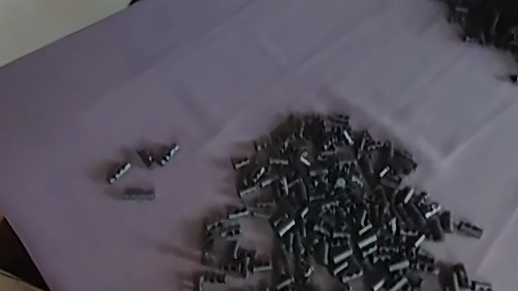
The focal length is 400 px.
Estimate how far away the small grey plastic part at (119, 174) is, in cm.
36.7
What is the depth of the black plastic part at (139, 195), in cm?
35.6
